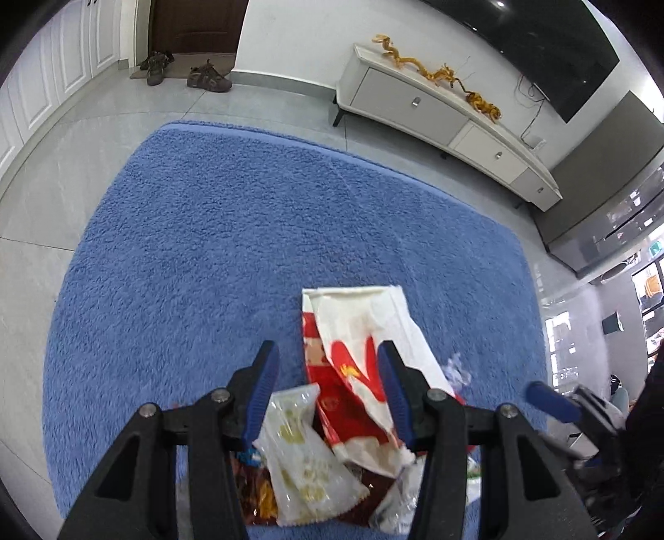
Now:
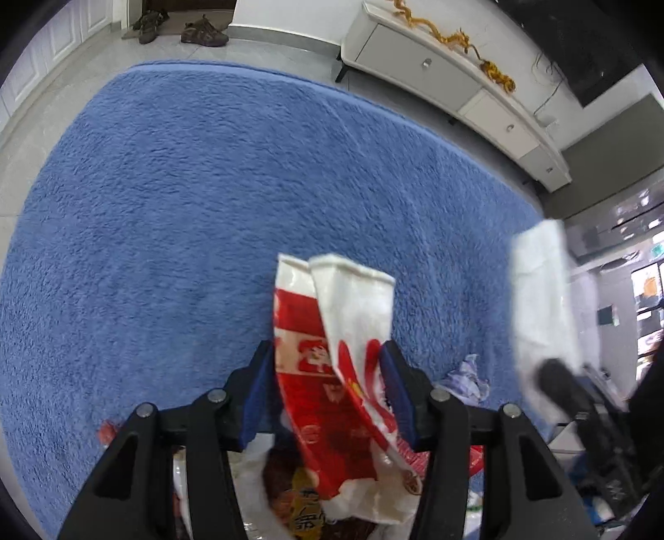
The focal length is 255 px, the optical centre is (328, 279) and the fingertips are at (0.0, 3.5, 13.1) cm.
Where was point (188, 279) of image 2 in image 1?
[242, 299]
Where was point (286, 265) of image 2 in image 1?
[306, 295]
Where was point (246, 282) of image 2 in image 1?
[285, 301]
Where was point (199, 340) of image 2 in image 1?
[253, 342]
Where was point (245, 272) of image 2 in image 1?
[284, 295]
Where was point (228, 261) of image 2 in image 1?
[271, 287]
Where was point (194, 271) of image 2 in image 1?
[247, 293]
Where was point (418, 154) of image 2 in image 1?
[405, 201]
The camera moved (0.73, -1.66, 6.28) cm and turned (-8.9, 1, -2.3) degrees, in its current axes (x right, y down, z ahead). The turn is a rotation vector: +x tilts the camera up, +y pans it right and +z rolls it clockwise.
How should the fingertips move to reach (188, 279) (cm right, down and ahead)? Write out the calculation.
Same point in image 1: (242, 299)
Lens distortion: too large to triangulate
Depth ≈ 12.2 cm
Right of the camera ≈ -7.5 cm
Down from the camera ≈ 0.0 cm
Offset = (right, down, depth) − fingertips = (-7.5, 0.0, 12.2) − (0.0, 3.5, 13.1) = (-7.5, -3.5, -0.9) cm
Between the fingers? no
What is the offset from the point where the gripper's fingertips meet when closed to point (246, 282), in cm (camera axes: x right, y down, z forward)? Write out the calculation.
Same point in image 1: (285, 301)
Lens distortion: small
Corrected for the turn = (285, 301) rotated by (8.9, -1, 2.3) degrees = (280, 259)
Disparity in x = 280 − 246 = 34 px
Pixels from centre = 280 − 328 = -48 px
Depth = (focal length × move right − pixels from centre × move ahead) / disparity = (255 × 0.73 − (-48) × 6.28) / 34 = (186.15 − (-301.44)) / 34 = 487.59 / 34 = 14.3 cm
Right of the camera ≈ -4.8 cm
Down from the camera ≈ 0.2 cm
Offset = (right, down, depth) − fingertips = (-4.8, 0.2, 14.3) − (0.0, 3.5, 13.1) = (-4.8, -3.3, 1.2) cm
Between the fingers? no
